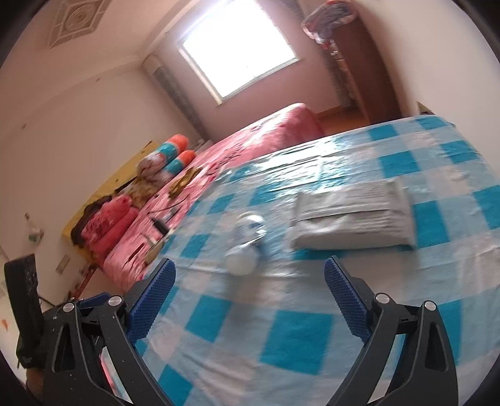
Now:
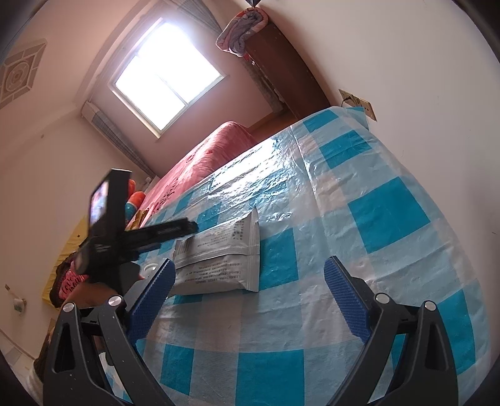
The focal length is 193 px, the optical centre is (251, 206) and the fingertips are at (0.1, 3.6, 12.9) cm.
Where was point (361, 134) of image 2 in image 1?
[469, 145]
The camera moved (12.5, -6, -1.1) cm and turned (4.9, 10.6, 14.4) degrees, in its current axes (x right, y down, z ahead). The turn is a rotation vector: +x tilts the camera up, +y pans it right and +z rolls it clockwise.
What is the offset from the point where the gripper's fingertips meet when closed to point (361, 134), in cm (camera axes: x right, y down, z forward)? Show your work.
Match in image 1: (469, 145)
Lens distortion: too large to triangulate
Depth by eye ≈ 20.3 cm
Right of the camera ≈ 13.8 cm
Down from the camera ≈ -9.1 cm
Offset = (right, down, depth) - fingertips = (13.8, -9.1, 20.3) - (0.1, 3.6, 12.9) = (13.7, -12.7, 7.4) cm
Between the fingers? no
